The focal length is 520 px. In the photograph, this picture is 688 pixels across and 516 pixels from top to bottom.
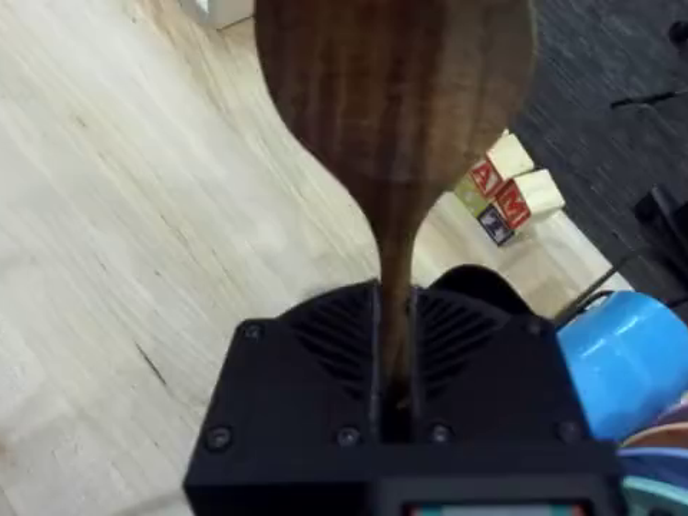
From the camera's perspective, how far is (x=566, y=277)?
0.404 metres

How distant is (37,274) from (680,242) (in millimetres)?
1607

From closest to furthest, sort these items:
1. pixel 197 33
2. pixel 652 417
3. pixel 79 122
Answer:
pixel 652 417
pixel 79 122
pixel 197 33

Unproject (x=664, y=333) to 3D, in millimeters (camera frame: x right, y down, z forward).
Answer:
(189, 45, 296)

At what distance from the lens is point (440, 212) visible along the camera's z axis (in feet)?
1.319

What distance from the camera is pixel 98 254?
0.342 metres

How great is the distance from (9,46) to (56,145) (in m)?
0.085

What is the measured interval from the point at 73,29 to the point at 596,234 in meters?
1.466

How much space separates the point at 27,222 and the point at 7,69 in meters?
0.116

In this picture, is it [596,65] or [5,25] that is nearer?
[5,25]

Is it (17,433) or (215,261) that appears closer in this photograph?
(17,433)

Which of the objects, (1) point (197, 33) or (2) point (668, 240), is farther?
(2) point (668, 240)

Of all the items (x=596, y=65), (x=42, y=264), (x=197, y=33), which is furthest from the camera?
(x=596, y=65)

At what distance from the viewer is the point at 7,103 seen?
0.365 metres

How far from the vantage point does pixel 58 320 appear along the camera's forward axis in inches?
12.77

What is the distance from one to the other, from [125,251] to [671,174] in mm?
1811

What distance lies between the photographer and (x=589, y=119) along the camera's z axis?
1657mm

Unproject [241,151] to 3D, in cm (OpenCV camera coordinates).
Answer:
(-7.4, -7.8, 38.7)

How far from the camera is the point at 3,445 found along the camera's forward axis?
298mm

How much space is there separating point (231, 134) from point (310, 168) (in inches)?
2.43

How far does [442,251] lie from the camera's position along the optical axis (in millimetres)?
390

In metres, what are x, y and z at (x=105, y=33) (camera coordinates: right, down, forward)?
(-0.174, -0.165, 0.399)

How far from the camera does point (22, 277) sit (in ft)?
1.079
